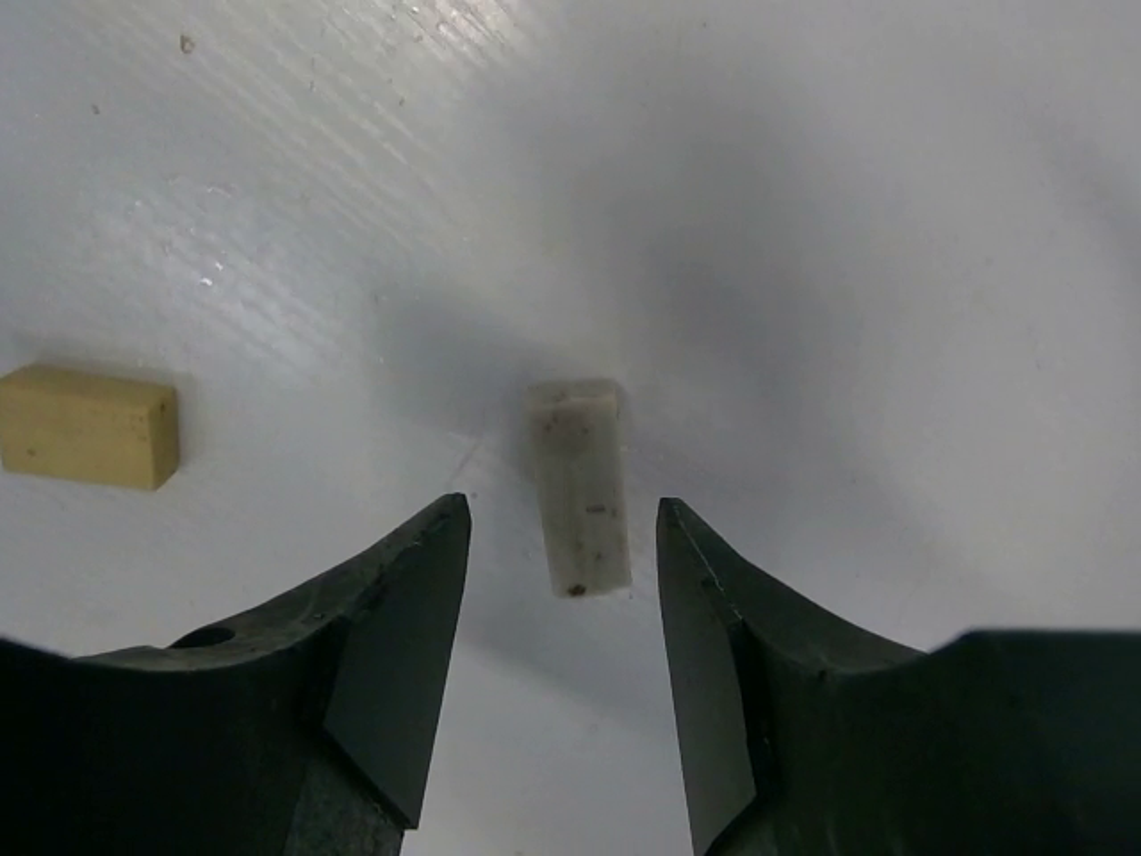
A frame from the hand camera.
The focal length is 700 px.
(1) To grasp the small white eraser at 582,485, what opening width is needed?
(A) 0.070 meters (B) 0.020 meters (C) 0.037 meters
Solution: B
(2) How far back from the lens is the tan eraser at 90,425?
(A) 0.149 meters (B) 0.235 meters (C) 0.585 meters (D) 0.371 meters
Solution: A
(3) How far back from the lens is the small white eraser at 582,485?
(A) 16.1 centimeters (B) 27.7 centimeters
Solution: A
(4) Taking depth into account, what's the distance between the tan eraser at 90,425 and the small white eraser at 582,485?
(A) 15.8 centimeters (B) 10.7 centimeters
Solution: B
